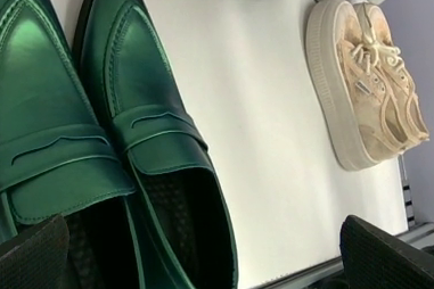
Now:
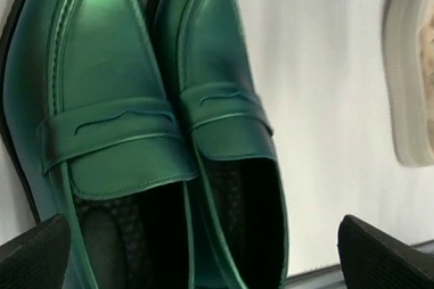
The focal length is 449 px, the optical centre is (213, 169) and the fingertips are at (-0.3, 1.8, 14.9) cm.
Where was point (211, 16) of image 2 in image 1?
[133, 47]
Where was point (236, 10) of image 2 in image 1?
[157, 40]
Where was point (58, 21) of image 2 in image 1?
out of view
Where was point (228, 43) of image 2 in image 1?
[153, 70]
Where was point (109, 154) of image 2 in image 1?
[47, 179]
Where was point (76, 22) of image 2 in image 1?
[3, 63]
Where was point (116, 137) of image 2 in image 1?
[52, 162]
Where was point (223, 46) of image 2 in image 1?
[149, 72]
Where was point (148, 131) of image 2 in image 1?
[83, 154]
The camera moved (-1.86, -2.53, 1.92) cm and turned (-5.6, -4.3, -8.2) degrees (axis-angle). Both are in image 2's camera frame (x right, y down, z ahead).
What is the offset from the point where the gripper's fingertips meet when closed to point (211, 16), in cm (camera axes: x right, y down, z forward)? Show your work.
In image 1: (133, 47)
Lens distortion: small
With the camera's turn undone = (133, 47) rotated by (5.6, 4.3, 8.2) degrees = (187, -8)
Disparity in x = 187 − 211 = -24 px
Pixels from centre = 187 − 213 = -26 px
Depth = (focal length × move right − pixels from centre × move ahead) / disparity = (449 × (-1.86) − (-26) × 1.92) / (-24) = (-835.14 − (-49.92)) / (-24) = -785.22 / (-24) = 32.7 cm
Right of the camera = (x − centre x) × depth / focal length = (211 − 213) × 32.7 / 449 = -0.1 cm
Down from the camera = (y − centre y) × depth / focal length = (16 − 169) × 32.7 / 449 = -11.1 cm
From the fingertips = (right, down, depth) − fingertips = (-0.1, -11.1, 32.7) − (-0.3, 1.8, 14.9) = (0.2, -12.9, 17.8) cm
Is that point where the fingertips would close? no
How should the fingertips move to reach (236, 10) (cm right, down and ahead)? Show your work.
In image 1: (157, 40)
Lens distortion: small
With the camera's turn undone = (157, 40) rotated by (5.6, 4.3, 8.2) degrees = (212, -13)
Disparity in x = 212 − 236 = -24 px
Pixels from centre = 212 − 213 = -1 px
Depth = (focal length × move right − pixels from centre × move ahead) / disparity = (449 × (-1.86) − (-1) × 1.92) / (-24) = (-835.14 − (-1.92)) / (-24) = -833.22 / (-24) = 34.7 cm
Right of the camera = (x − centre x) × depth / focal length = (236 − 213) × 34.7 / 449 = 1.8 cm
Down from the camera = (y − centre y) × depth / focal length = (10 − 169) × 34.7 / 449 = -12.3 cm
From the fingertips = (right, down, depth) − fingertips = (1.8, -12.3, 34.7) − (-0.3, 1.8, 14.9) = (2.1, -14.1, 19.8) cm
Is that point where the fingertips would close? no
